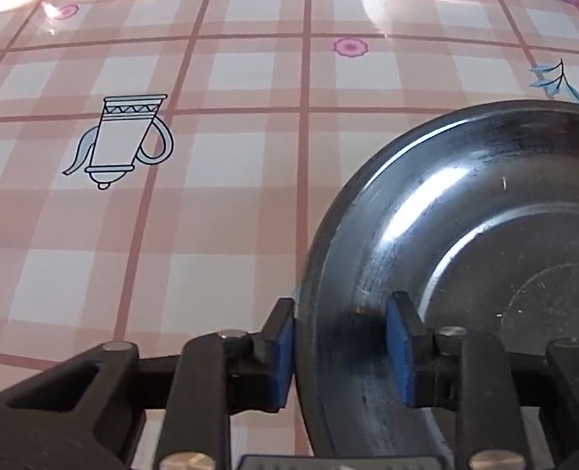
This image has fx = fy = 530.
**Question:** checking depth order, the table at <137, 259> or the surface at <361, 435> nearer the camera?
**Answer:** The surface at <361, 435>

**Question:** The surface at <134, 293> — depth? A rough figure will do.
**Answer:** 20 cm

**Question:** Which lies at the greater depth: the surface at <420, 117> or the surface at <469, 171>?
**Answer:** The surface at <420, 117>

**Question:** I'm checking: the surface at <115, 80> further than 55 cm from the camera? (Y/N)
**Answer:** N

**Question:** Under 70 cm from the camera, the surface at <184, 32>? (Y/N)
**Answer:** Y

